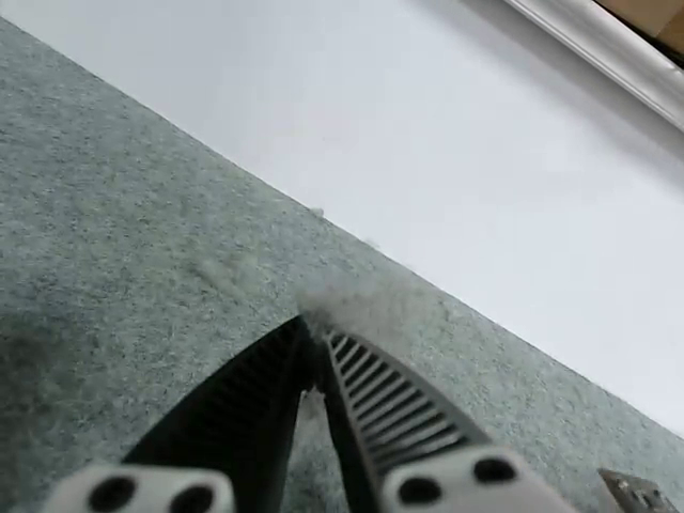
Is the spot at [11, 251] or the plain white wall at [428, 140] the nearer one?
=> spot at [11, 251]
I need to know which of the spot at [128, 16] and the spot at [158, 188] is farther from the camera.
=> spot at [128, 16]
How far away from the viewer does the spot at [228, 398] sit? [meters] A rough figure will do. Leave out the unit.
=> 0.10
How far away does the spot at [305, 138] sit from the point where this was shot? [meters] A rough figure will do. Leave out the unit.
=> 0.43
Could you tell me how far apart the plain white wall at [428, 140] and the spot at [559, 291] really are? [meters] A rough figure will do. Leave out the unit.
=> 0.20
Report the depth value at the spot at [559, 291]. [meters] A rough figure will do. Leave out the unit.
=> 0.46
